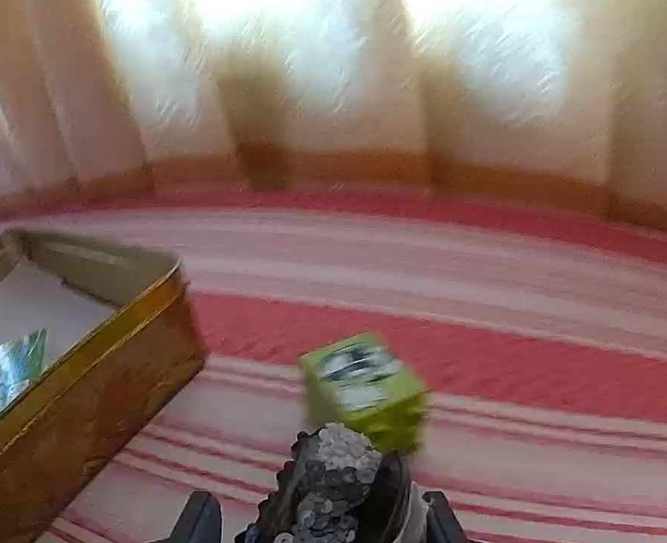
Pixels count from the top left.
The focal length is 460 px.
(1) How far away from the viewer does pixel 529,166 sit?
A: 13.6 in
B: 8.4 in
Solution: A
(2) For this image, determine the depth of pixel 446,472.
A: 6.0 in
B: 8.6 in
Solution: A
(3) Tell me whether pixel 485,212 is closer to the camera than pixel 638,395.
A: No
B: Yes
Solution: A
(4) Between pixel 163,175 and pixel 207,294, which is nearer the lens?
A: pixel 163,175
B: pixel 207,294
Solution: B
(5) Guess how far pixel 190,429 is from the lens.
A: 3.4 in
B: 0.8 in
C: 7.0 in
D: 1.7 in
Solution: C
